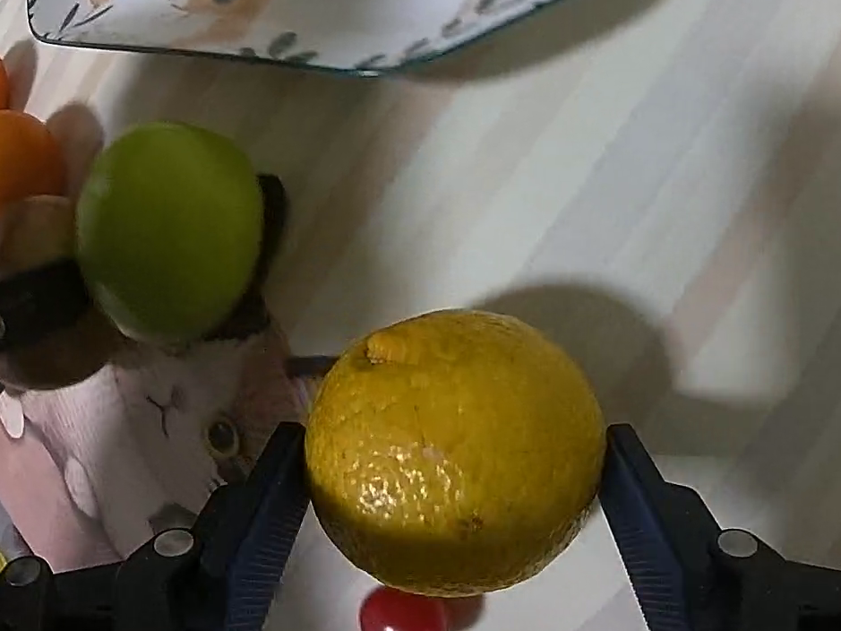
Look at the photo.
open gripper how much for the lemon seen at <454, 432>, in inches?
2.2 in.
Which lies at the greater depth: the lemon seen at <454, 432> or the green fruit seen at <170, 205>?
The green fruit.
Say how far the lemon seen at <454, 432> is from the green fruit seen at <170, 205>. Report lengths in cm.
8.8 cm.
